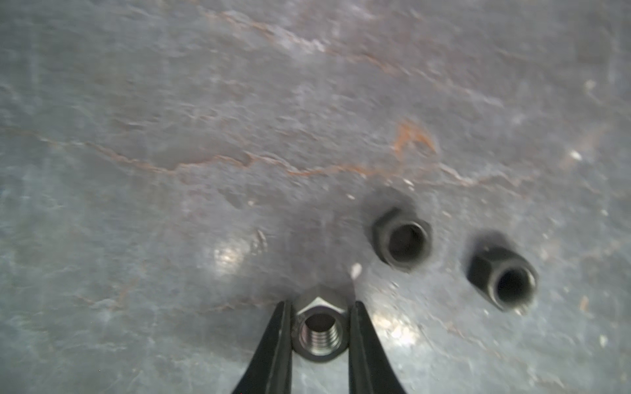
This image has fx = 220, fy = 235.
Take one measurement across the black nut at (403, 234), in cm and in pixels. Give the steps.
True size: about 2.0 cm
Opposite edges: (385, 262), (416, 217)
Size in the image = sqrt((416 - 385)^2 + (262 - 217)^2) = 55 px
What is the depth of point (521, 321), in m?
0.104
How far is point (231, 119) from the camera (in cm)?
9.0
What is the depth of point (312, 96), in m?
0.090
